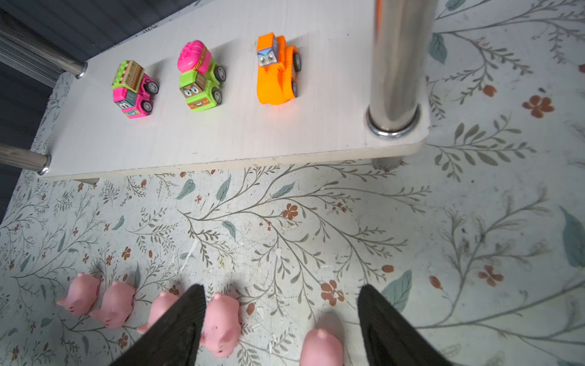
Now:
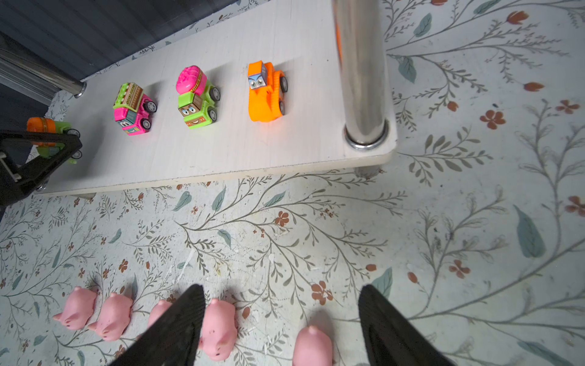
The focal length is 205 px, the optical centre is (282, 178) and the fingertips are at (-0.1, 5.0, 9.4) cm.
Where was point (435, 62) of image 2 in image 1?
[470, 39]
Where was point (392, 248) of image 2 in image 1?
[412, 248]
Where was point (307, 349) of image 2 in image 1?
[316, 354]
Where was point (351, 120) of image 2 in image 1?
[378, 104]
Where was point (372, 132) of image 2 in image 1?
[402, 117]
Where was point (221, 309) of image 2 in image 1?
[224, 304]
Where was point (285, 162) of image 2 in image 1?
[296, 150]
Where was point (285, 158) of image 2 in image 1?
[296, 146]
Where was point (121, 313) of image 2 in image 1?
[124, 302]
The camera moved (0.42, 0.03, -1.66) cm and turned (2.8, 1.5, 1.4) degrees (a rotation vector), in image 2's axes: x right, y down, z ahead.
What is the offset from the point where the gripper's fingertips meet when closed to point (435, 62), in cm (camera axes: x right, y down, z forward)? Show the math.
Same point in image 1: (470, 39)
Lens distortion: small
Without the rotation = (470, 39) rotated by (-2.8, -1.5, -1.4) degrees = (452, 52)
Disparity in x = 452 - 435 = 17 px
Pixels from centre = 452 - 282 = 170 px
Depth = (focal length * move right - pixels from centre * move ahead) / disparity = (205 * 0.42 - 170 * (-1.66)) / 17 = (86.1 - (-282.2)) / 17 = 368.3 / 17 = 21.7 cm
Right of the camera: about 16.3 cm
Down from the camera: about -11.6 cm
Offset = (right, down, depth) - fingertips = (16.3, -11.6, 21.7) - (-0.1, 5.0, 9.4) = (16.4, -16.6, 12.3) cm
Between the fingers? no
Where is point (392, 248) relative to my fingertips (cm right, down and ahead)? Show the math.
Same point in image 1: (412, 248)
Lens distortion: small
Without the rotation = (412, 248) rotated by (-2.8, -1.5, -1.4) degrees = (409, 255)
Disparity in x = 409 - 392 = 17 px
Pixels from centre = 409 - 282 = 127 px
Depth = (focal length * move right - pixels from centre * move ahead) / disparity = (205 * 0.42 - 127 * (-1.66)) / 17 = (86.1 - (-210.82)) / 17 = 296.92 / 17 = 17.5 cm
Right of the camera: about 9.4 cm
Down from the camera: about 5.6 cm
Offset = (right, down, depth) - fingertips = (9.4, 5.6, 17.5) - (-0.1, 5.0, 9.4) = (9.5, 0.6, 8.1) cm
Between the fingers? no
